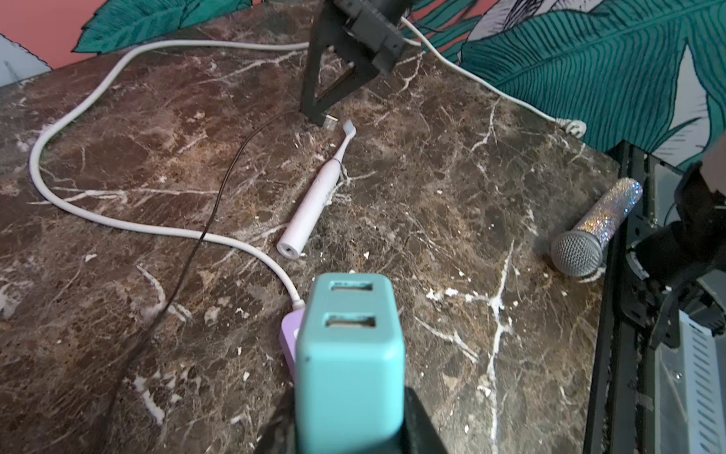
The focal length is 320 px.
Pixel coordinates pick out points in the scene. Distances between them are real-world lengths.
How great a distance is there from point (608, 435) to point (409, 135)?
15.72 inches

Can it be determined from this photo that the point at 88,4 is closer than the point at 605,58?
Yes

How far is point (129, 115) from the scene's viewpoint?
0.384 meters

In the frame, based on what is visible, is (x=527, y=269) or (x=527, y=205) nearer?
(x=527, y=269)

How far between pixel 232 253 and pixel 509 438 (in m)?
0.300

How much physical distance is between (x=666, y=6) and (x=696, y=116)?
0.185 metres

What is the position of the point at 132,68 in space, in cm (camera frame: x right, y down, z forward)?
(-32.1, -20.6, 43.1)

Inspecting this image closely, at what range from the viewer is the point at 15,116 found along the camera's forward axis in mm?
344

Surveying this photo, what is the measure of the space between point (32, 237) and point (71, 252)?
38 millimetres

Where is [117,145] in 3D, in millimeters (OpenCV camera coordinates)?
(-283, -88, 356)

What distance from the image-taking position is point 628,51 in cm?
56.3

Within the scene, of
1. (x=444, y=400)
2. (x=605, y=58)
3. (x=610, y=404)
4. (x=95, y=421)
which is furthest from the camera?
(x=605, y=58)

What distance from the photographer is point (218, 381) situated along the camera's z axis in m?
0.256

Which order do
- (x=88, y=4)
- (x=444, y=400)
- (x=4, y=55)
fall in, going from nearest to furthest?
(x=444, y=400)
(x=4, y=55)
(x=88, y=4)

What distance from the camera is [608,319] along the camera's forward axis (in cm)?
38.8

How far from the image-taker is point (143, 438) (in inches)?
8.84

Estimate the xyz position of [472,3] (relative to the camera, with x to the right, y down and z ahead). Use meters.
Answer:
(0.217, -0.417, 0.640)

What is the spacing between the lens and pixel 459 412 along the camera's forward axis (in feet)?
0.945

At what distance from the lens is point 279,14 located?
60.9 cm

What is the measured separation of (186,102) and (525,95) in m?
0.645

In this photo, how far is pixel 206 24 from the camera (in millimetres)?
534

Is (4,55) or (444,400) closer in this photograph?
(444,400)

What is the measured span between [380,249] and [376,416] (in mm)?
292
